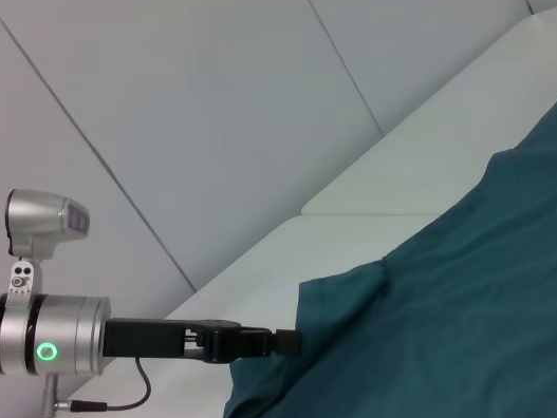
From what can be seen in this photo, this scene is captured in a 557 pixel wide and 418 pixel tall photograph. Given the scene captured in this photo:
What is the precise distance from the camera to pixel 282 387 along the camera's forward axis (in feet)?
1.63

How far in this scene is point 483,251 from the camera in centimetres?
51.6

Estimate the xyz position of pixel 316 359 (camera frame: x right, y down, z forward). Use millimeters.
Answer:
(30, 119, 510)

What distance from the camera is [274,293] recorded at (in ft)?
2.29

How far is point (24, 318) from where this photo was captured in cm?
44.8

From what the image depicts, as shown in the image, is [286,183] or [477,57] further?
[477,57]

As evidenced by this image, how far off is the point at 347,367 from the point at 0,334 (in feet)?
0.79

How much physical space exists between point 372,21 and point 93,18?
435mm

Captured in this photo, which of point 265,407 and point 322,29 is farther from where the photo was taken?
point 322,29

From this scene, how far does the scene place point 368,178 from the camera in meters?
0.86

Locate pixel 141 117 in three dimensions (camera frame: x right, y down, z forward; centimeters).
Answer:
(-18.1, -12.1, 85.7)

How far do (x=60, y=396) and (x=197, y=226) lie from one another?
0.891 ft

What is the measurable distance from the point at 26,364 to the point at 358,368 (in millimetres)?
229

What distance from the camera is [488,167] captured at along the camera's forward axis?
63.5 centimetres

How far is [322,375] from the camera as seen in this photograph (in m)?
0.48

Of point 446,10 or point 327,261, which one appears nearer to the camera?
point 327,261

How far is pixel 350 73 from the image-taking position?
3.297 ft

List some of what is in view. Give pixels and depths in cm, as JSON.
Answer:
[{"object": "shirt", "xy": [514, 340], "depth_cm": 40.5}]
